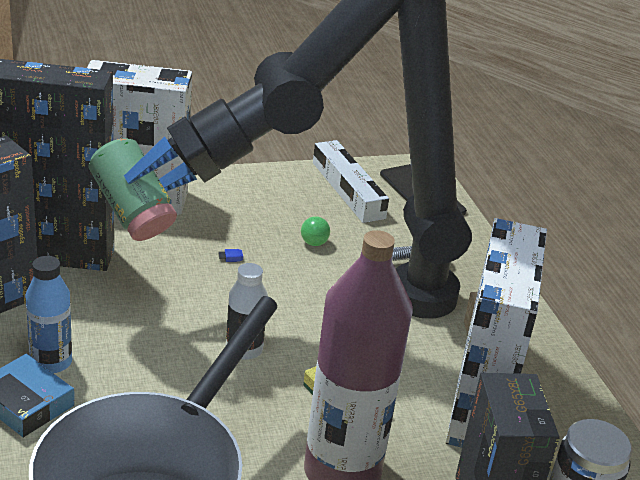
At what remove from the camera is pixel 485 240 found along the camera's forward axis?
1.622 m

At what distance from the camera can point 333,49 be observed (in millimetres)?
1233

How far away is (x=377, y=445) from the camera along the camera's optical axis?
1.142 meters

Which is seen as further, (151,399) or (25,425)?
(25,425)

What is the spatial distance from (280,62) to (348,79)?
274.0 centimetres

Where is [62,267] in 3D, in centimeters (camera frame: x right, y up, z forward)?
(-34.8, -3.7, 146.2)

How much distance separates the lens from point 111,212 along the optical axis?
145.3 centimetres

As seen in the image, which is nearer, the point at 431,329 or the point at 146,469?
the point at 146,469

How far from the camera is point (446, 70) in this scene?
1.263 metres

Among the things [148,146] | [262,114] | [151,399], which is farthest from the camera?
[148,146]

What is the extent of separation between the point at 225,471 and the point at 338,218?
0.607 m

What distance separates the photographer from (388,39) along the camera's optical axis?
14.216ft

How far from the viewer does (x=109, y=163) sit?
126.8 cm

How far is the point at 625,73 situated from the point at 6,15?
215.4cm

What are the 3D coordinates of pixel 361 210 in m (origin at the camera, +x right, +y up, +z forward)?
(0.062, 0.044, 1.623)

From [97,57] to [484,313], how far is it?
3051 millimetres

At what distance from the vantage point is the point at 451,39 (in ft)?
13.739
